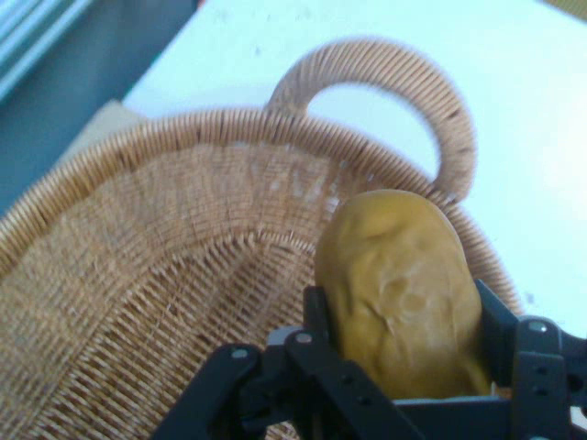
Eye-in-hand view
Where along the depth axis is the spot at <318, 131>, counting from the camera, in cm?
29.5 cm
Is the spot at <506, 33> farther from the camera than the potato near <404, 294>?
yes
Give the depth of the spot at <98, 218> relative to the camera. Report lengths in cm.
29.9 cm
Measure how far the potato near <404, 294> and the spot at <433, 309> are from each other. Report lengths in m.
0.009 m
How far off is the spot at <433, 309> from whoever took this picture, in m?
0.153 m
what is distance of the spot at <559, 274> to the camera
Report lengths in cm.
34.0 cm
